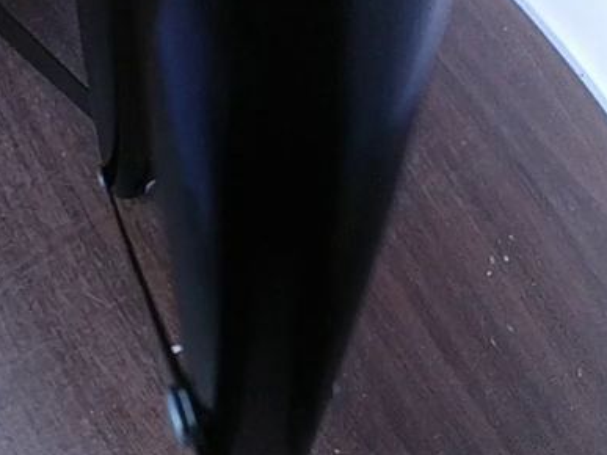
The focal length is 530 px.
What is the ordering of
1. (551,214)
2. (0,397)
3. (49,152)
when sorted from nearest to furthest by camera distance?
(0,397) < (49,152) < (551,214)

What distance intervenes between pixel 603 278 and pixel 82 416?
0.254 meters

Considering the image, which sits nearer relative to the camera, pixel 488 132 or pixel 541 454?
pixel 541 454

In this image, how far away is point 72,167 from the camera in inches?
7.82

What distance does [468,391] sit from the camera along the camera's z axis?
21.2 centimetres

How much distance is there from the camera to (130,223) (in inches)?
7.79

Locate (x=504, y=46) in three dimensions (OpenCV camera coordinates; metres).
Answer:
(0.120, -0.106, 0.288)

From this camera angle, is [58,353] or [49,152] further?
[49,152]

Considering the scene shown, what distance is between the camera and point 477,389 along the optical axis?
21.3 centimetres

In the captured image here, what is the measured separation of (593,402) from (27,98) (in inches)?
11.77

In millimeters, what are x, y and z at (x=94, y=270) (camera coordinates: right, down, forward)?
(-78, 16, 188)

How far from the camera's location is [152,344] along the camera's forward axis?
186 mm

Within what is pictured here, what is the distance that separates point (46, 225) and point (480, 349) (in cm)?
18.7

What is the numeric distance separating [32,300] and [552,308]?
0.229 meters

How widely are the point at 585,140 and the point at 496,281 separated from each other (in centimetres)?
11.9

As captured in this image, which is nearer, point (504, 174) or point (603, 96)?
point (504, 174)

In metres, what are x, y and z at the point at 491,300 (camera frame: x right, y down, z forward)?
(0.085, 0.032, 0.229)

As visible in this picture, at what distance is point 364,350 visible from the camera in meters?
0.206

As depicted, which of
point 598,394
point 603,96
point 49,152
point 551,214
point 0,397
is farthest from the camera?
point 603,96

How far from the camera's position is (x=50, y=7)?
221mm

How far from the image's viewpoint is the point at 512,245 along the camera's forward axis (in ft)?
0.792

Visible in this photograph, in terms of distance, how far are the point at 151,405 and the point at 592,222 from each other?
0.237 metres

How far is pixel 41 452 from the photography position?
161mm
